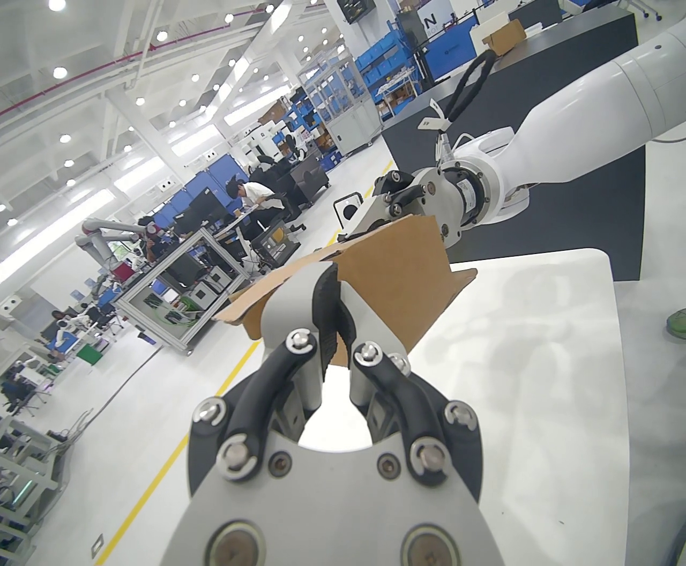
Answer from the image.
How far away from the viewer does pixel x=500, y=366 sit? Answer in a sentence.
In camera coordinates, pixel x=500, y=366 has a depth of 359 millimeters.
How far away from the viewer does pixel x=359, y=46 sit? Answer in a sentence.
In camera coordinates, pixel x=359, y=46 has a depth of 5208 millimeters.
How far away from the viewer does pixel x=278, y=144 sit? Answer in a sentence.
In camera coordinates, pixel x=278, y=144 has a depth of 4338 millimeters.
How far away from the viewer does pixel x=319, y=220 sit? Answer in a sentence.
In camera coordinates, pixel x=319, y=220 has a depth of 3524 millimeters.
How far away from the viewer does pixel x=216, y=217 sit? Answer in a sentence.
In camera coordinates, pixel x=216, y=217 has a depth of 2915 millimeters.
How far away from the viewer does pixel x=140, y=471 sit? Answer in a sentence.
In camera coordinates, pixel x=140, y=471 has a depth of 1765 millimeters.
